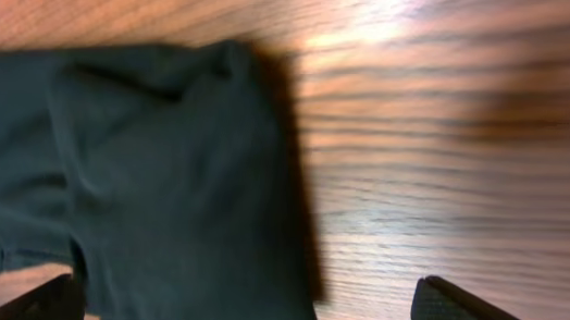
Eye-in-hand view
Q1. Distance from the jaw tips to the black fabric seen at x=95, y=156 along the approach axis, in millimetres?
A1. 88

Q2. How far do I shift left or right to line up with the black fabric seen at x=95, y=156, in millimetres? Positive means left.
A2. 76

